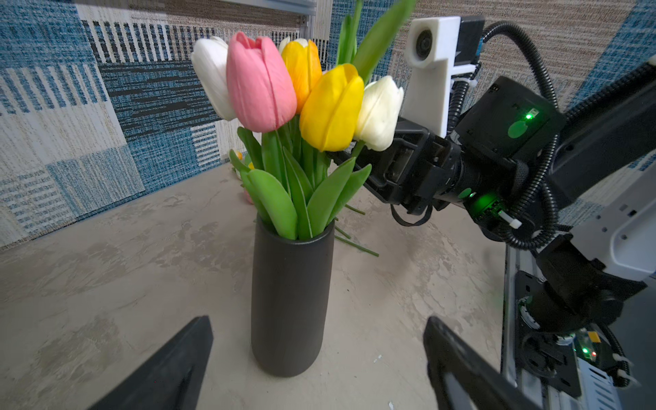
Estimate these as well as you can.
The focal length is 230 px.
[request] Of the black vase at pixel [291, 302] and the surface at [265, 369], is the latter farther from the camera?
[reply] Yes
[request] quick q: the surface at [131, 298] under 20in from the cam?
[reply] Yes
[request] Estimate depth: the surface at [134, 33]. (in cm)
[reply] 44cm
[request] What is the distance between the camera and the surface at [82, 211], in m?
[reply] 0.48m
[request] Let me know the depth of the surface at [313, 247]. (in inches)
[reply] 7in
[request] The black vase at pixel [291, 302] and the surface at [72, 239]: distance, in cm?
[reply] 47cm
